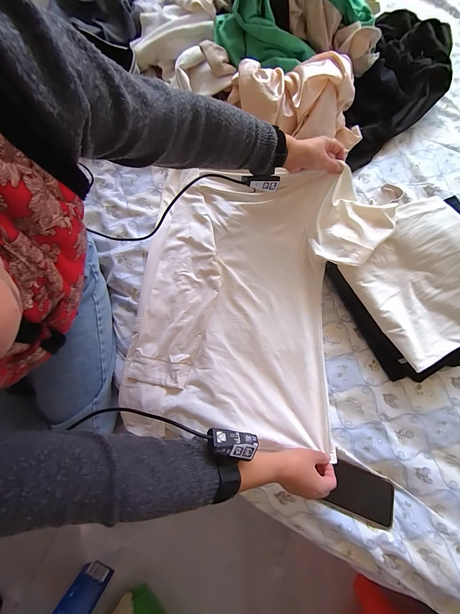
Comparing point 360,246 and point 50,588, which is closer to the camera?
point 360,246

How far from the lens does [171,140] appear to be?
30.7cm

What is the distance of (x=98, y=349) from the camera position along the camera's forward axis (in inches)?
20.31

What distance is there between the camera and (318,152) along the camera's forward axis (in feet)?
1.558

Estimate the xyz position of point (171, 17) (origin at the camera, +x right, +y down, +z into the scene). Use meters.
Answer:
(-0.142, -0.704, 0.611)

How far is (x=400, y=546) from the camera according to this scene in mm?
460

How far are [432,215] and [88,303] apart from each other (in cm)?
70.0

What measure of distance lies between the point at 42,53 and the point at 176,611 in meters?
1.655

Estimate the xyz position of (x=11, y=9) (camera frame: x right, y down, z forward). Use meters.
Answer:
(-0.145, -0.197, 0.166)

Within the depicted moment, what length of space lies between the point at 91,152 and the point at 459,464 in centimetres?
80.9

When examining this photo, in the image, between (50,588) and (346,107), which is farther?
(50,588)

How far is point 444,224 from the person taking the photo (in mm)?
476

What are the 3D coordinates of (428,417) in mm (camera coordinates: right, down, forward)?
(407, 227, 514)

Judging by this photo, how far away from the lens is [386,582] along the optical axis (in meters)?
0.485

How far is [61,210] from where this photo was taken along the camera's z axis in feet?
0.730

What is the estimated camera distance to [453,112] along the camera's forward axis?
653 mm

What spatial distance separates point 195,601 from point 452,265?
1.625 m

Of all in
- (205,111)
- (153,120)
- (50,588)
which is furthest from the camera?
(50,588)

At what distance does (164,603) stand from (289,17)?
6.157 feet

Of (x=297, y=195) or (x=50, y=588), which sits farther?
(x=50, y=588)

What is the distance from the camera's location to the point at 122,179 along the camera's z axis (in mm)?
611

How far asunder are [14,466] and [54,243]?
0.649ft

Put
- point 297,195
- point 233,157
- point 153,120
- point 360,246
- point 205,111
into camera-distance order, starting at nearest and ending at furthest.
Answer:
point 153,120 → point 205,111 → point 233,157 → point 360,246 → point 297,195
